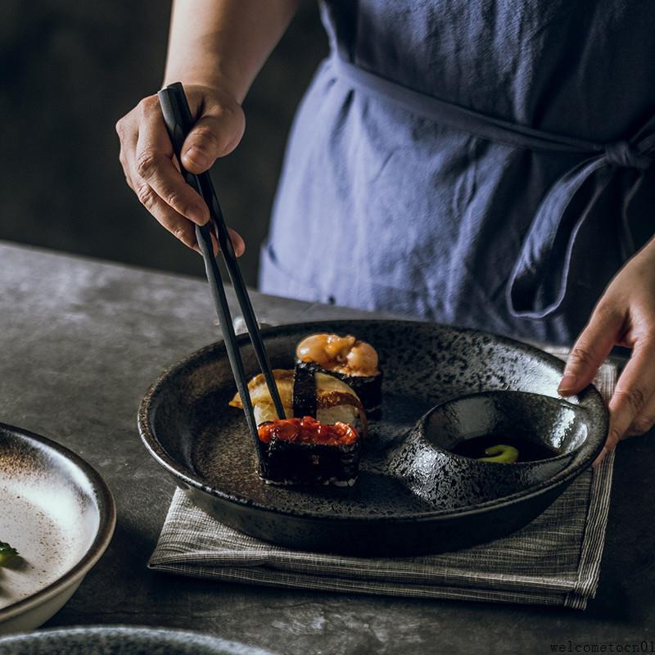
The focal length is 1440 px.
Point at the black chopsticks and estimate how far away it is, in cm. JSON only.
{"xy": [213, 272], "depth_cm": 84.6}
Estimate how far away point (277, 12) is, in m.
1.11
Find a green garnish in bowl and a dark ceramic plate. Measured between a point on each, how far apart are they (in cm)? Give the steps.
Green garnish in bowl: at (500, 454), depth ~ 82.9 cm
Dark ceramic plate: at (387, 458), depth ~ 85.5 cm
Difference in the image plane ~ 6.4 cm
Depth difference = 85.5 - 82.9 = 2.6 cm
Total distance = sqrt(difference in the image plane**2 + depth difference**2) = sqrt(6.4**2 + 2.6**2) = 6.9 cm
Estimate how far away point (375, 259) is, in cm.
115.0
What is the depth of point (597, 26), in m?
1.00
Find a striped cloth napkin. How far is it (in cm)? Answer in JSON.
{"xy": [446, 575], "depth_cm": 75.2}
